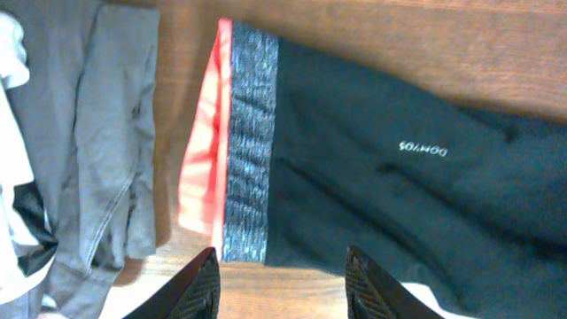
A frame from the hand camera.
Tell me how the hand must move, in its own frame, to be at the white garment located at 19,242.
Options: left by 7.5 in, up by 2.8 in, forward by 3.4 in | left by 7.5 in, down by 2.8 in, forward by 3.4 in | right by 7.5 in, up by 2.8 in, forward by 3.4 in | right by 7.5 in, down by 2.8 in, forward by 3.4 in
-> left by 7.5 in, down by 2.8 in, forward by 3.4 in
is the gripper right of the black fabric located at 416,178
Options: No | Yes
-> No
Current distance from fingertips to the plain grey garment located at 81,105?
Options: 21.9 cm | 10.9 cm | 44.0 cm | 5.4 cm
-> 21.9 cm
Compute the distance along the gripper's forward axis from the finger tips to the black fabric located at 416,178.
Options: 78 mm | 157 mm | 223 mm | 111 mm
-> 157 mm
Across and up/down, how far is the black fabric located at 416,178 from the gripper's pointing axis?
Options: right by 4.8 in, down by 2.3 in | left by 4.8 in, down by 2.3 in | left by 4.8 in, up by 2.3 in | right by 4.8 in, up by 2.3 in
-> right by 4.8 in, down by 2.3 in
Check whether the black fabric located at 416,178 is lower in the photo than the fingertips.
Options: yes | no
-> no
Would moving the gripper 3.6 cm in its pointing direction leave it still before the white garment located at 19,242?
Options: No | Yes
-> Yes
